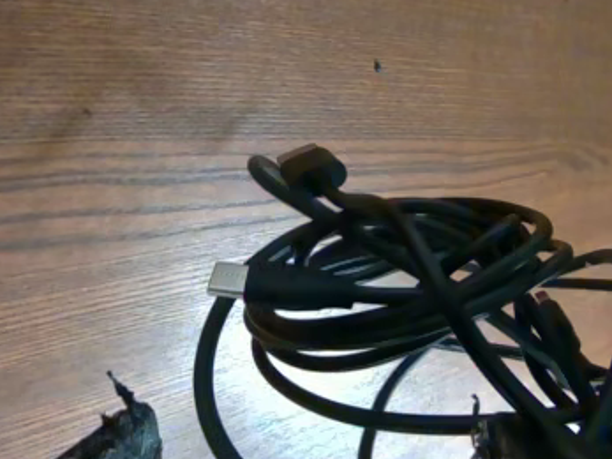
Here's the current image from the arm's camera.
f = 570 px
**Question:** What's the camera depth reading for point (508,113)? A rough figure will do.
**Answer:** about 36cm

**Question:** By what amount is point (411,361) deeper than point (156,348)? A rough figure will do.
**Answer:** about 12cm

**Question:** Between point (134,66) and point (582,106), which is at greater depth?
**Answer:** point (582,106)

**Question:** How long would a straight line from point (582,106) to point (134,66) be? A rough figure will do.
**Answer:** about 34cm

